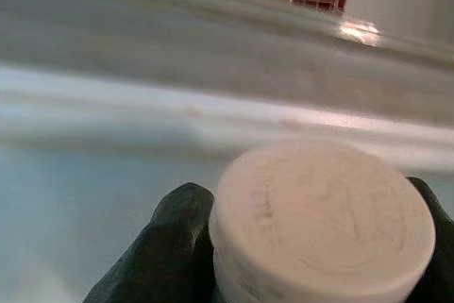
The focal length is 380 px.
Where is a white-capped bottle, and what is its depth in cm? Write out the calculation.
Position in the image: (325, 237)
Opposite edges: (216, 279), (411, 288)
Span in pixels = √((411 - 216)² + (288 - 279)²) = 195 px
Actual span ≈ 3.2 cm
Distance from the camera = focal length × actual span / span in pixels = 380 × 3.2 / 195 = 6.2 cm
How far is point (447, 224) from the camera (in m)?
0.07
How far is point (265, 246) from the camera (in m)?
0.06
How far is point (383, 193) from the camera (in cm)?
6.9
